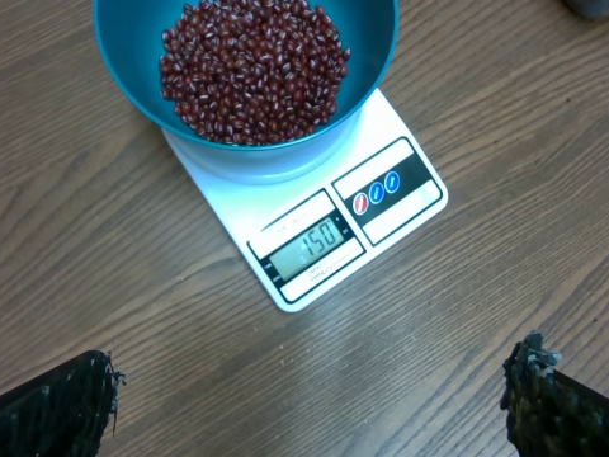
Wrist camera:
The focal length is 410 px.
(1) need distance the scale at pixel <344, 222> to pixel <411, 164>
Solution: approximately 2.6 in
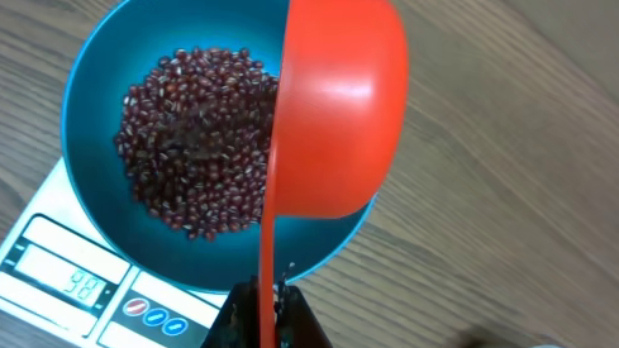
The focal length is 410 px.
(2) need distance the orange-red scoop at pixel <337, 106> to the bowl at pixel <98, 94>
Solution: approximately 6.6 in
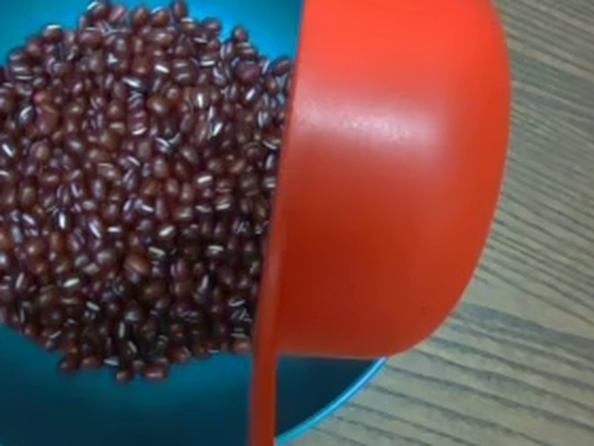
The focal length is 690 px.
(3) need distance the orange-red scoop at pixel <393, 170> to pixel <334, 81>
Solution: approximately 0.6 in
